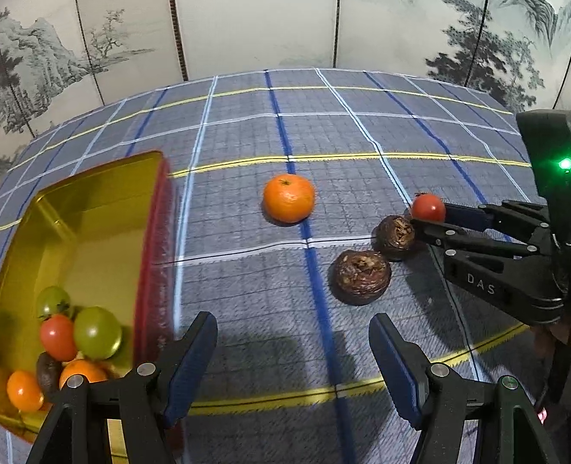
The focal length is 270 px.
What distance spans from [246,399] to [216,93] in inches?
17.59

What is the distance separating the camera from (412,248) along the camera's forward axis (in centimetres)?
18.3

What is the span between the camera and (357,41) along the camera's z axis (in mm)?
683

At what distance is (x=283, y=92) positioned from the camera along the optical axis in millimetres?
395

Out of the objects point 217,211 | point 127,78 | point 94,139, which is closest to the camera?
point 217,211

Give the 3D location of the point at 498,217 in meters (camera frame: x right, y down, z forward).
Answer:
(0.171, -0.014, 0.161)

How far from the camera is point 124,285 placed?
181mm

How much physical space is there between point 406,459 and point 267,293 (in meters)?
0.148

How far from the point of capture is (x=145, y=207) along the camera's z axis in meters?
0.232

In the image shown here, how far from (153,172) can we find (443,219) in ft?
0.862

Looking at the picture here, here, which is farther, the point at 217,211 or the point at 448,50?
the point at 448,50

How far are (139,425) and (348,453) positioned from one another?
0.125m

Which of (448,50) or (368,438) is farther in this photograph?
(448,50)

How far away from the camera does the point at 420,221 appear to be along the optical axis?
0.191m

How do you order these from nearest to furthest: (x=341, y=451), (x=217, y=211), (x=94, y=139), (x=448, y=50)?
(x=341, y=451) → (x=217, y=211) → (x=94, y=139) → (x=448, y=50)

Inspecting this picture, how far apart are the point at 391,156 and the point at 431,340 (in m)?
0.207

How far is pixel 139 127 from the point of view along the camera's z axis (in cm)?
34.9

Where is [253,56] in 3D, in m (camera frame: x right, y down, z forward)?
(-0.107, -0.568, 0.716)

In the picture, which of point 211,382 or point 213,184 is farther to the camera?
point 213,184

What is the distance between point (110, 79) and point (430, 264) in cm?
118.8

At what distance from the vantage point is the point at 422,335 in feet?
0.503

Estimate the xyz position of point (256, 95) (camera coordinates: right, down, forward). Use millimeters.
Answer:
(-48, -222, 387)

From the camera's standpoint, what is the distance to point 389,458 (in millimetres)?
104
